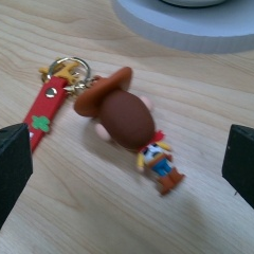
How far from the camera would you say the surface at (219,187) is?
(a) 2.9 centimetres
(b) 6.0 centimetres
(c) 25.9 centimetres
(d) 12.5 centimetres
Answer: (d) 12.5 centimetres
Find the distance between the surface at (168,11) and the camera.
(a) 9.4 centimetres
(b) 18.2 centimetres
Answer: (b) 18.2 centimetres
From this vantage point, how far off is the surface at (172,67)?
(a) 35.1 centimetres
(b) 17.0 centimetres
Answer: (b) 17.0 centimetres
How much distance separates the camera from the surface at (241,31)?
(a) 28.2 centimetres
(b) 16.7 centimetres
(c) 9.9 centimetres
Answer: (b) 16.7 centimetres
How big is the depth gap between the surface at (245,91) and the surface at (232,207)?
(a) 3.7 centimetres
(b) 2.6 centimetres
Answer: (a) 3.7 centimetres
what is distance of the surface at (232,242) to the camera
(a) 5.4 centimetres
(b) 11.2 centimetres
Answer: (b) 11.2 centimetres
